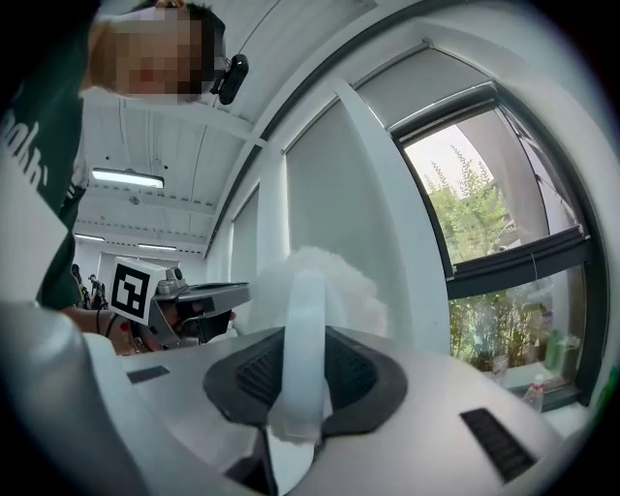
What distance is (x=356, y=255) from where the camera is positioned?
65.8 cm

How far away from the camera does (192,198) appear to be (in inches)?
82.82

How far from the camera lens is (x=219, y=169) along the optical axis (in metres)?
1.698

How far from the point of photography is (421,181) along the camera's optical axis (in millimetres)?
537

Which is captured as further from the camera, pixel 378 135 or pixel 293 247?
pixel 293 247

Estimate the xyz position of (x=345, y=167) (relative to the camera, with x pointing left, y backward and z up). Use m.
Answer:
(-0.193, -0.746, 0.479)

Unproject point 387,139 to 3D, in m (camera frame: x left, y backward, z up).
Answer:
(-0.250, -0.379, 0.372)

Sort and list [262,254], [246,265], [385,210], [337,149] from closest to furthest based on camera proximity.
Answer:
[385,210] < [337,149] < [262,254] < [246,265]

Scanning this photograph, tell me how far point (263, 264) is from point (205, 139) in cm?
166.4

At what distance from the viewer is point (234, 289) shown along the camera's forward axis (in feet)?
0.598

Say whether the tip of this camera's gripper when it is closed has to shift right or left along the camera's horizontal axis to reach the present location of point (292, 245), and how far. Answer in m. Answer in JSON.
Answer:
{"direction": "left", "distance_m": 0.131}

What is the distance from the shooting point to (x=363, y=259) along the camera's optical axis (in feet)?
2.057

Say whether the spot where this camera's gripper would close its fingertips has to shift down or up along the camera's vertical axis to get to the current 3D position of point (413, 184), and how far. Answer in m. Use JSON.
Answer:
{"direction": "up", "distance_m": 0.233}

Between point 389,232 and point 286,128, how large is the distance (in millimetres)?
1283

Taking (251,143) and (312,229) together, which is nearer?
(312,229)

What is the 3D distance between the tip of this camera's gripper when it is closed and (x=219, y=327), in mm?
178

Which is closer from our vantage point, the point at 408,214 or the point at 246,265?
the point at 408,214

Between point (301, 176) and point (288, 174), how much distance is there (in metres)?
0.228

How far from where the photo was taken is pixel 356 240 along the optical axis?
0.665m

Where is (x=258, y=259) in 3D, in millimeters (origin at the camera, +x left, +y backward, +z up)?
(413, -1103, -56)

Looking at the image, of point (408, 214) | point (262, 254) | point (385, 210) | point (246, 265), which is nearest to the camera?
point (408, 214)

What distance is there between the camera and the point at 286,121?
102.9 cm

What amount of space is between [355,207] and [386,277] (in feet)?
1.178

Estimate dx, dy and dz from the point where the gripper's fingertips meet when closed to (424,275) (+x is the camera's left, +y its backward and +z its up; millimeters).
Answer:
(-274, -185, -3)

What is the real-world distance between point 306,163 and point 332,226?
609 mm

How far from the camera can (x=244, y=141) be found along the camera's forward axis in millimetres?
1406

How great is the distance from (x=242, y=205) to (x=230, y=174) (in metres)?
0.545
